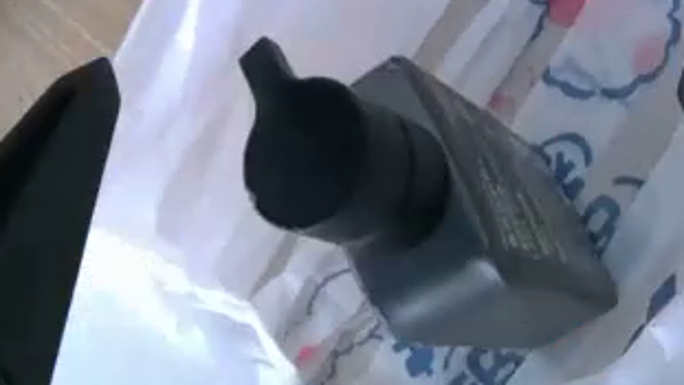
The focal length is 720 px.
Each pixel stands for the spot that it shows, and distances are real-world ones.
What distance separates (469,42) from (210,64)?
0.329ft

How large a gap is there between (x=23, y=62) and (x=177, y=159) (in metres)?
0.26

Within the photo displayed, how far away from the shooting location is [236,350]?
21.6 cm

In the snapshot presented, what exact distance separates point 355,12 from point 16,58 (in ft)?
0.96

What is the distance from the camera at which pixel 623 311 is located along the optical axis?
22.3 cm

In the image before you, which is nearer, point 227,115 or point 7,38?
point 227,115

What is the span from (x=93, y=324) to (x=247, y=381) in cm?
4.9

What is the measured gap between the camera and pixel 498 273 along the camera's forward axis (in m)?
0.15

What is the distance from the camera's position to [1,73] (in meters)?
0.47

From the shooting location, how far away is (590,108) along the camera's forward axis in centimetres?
24.0

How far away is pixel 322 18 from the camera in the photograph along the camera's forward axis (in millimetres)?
269

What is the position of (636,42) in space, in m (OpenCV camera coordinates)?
(0.098, -0.050, 0.235)

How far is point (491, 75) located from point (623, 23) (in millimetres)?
51

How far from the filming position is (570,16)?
253 mm

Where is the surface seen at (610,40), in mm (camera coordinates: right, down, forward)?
(91, -52, 241)

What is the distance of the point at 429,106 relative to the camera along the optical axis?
0.16 metres

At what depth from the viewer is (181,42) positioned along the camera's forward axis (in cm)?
25.3

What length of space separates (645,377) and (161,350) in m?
0.14

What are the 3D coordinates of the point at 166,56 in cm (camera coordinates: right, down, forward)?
(-6.3, -4.9, 25.2)
